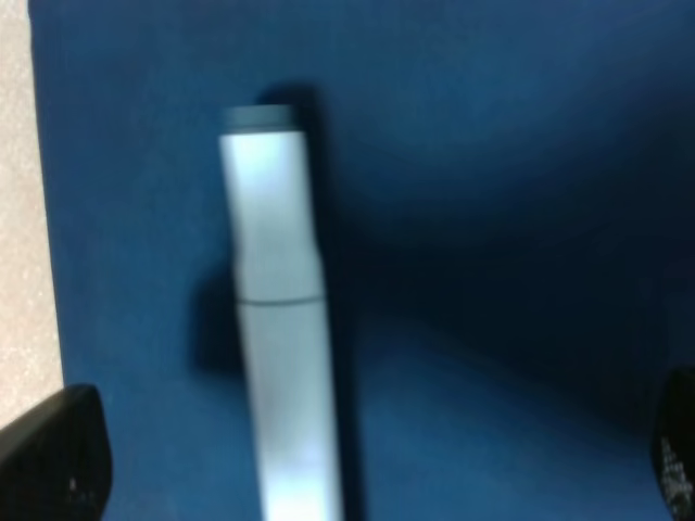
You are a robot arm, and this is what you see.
From the viewpoint of this photo, the surface at x=455, y=492 is 14.3 cm away.
The surface at x=261, y=87 sits 13.3 cm from the camera.
The distance between the camera and the surface at x=412, y=268 comes out to 13.5 cm.
Straight-line distance, the surface at x=391, y=469 to the surface at x=261, y=87: 8.6 cm.
Seen from the camera, the surface at x=438, y=274 lies at a depth of 13.5 cm.
